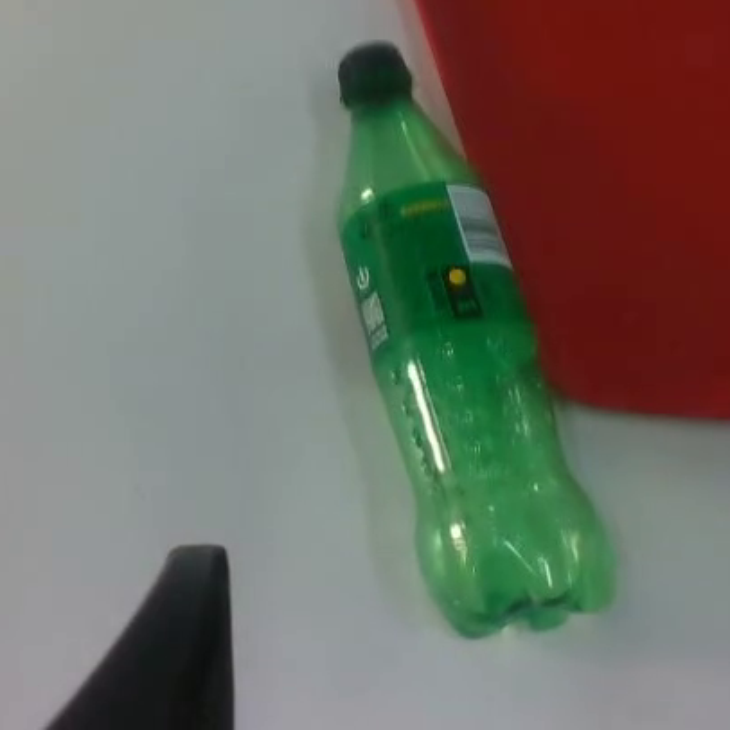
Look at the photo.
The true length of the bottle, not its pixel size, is 0.244 meters.
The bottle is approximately 0.058 meters in width.
